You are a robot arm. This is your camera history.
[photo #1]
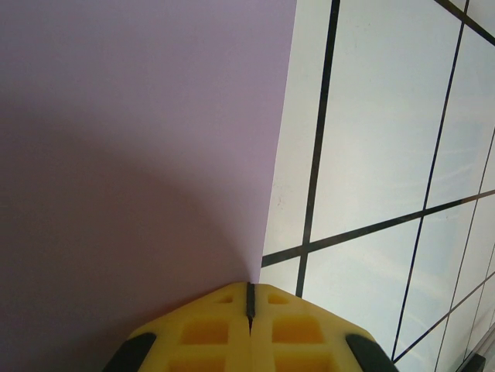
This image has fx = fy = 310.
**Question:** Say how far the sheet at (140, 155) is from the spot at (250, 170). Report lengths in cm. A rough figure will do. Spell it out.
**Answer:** Three centimetres

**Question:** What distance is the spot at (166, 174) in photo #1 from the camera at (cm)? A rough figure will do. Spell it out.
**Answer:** Seven centimetres

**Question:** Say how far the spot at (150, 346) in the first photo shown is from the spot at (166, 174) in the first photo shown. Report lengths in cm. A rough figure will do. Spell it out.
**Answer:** Four centimetres

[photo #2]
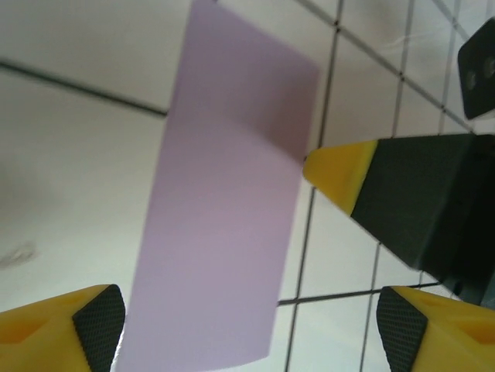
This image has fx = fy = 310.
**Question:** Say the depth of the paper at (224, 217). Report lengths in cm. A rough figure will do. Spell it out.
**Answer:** Seventeen centimetres

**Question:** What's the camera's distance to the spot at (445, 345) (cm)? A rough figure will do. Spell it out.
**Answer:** Six centimetres

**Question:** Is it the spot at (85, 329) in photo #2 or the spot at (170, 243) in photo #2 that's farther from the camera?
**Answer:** The spot at (170, 243) in photo #2

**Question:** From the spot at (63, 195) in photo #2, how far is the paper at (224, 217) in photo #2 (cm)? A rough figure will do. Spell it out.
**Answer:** Eight centimetres

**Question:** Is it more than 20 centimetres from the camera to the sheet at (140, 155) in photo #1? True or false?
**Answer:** False

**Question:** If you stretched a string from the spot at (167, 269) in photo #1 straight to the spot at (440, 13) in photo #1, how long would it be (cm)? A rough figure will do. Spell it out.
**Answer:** Fifteen centimetres

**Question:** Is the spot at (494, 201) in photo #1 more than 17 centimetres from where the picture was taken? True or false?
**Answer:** True

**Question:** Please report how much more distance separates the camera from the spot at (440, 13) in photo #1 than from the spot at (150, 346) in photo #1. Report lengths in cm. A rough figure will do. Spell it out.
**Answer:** Seven centimetres

